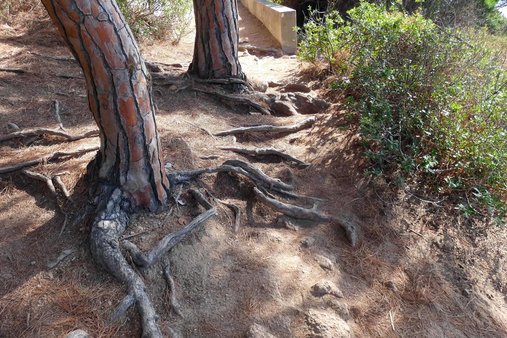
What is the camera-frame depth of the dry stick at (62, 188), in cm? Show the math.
Edges: (53, 176), (72, 201)
Physical size parallel to the image plane ≈ 29.2 cm
Size in the image = √((72 - 53)² + (201 - 176)²) = 31 px
Focal length ≈ 350 px
Depth = focal length × physical size / size in the image = 350 × 29.2 / 31 = 329.7 cm
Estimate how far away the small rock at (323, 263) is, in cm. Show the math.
Edges: (314, 258), (334, 267)
Physical size parallel to the image plane ≈ 19.2 cm
Size in the image = √((334 - 314)² + (267 - 258)²) = 22 px
Depth = focal length × physical size / size in the image = 350 × 19.2 / 22 = 305.5 cm
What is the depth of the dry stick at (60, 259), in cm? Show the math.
Edges: (47, 269), (73, 249)
Physical size parallel to the image plane ≈ 25.5 cm
Size in the image = √((73 - 47)² + (269 - 249)²) = 33 px
Depth = focal length × physical size / size in the image = 350 × 25.5 / 33 = 270.5 cm
